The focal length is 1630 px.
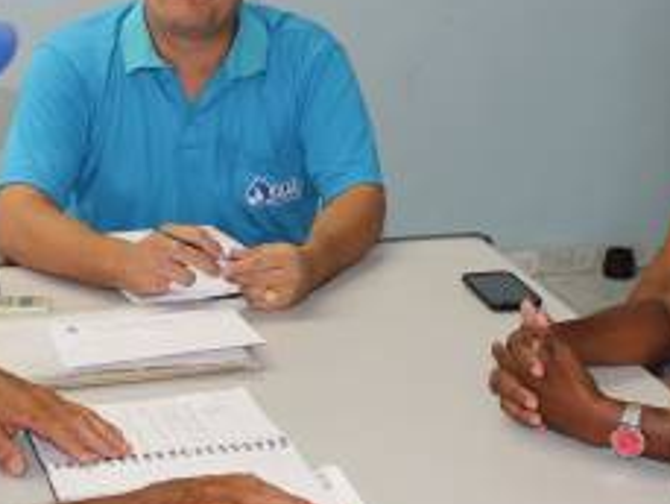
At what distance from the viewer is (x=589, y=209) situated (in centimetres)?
469

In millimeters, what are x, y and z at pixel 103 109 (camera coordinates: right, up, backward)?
(-403, 249, -2870)

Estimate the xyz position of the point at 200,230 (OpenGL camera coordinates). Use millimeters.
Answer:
(-208, 35, -2547)

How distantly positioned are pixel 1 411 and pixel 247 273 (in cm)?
58

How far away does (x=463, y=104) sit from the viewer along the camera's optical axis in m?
4.52

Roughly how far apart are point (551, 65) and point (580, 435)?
2.76 metres

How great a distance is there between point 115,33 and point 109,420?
1.15m

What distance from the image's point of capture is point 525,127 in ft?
15.0

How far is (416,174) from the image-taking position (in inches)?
179

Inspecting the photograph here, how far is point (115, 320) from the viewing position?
7.50ft

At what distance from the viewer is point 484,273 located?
255 cm

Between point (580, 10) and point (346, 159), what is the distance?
1.83 metres

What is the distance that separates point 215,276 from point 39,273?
0.33 metres

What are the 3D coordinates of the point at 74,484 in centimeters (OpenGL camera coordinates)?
(-27, -24, -176)

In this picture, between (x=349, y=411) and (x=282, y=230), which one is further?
(x=282, y=230)

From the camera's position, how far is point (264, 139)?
9.57ft

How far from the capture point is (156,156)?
2.89 meters

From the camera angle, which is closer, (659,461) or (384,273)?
(659,461)

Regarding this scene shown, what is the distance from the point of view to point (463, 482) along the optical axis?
1805 mm

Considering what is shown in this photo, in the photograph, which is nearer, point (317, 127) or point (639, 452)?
point (639, 452)

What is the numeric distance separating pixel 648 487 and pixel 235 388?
0.55 meters
